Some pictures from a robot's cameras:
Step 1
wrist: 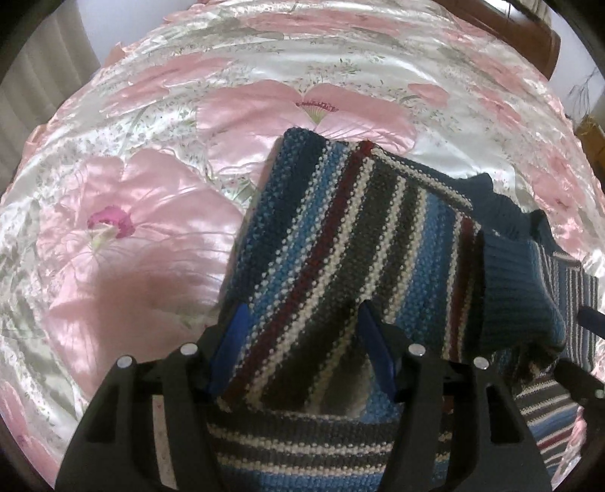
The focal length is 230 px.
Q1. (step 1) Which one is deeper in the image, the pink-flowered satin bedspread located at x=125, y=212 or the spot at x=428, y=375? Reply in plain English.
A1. I'd go with the pink-flowered satin bedspread located at x=125, y=212.

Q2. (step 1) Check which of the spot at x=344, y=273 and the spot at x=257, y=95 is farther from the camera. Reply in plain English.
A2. That's the spot at x=257, y=95.

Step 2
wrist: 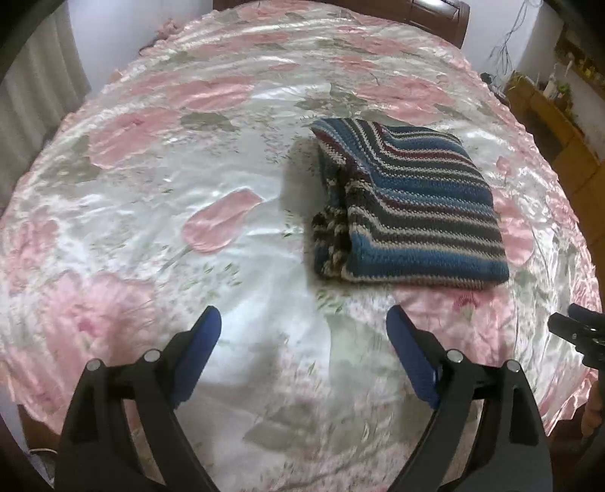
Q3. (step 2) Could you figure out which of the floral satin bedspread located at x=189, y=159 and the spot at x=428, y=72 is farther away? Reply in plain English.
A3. It's the spot at x=428, y=72.

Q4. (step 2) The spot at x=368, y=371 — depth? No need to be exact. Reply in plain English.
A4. About 20 cm.

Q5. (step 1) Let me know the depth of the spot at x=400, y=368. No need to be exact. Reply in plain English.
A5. Roughly 7 cm.

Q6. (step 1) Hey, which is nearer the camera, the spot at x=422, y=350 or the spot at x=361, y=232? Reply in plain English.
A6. The spot at x=422, y=350 is nearer.

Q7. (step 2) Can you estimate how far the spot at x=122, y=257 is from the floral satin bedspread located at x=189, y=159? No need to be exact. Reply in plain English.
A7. Around 17 cm.

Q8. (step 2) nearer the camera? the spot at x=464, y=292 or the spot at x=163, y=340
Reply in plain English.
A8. The spot at x=163, y=340 is closer to the camera.

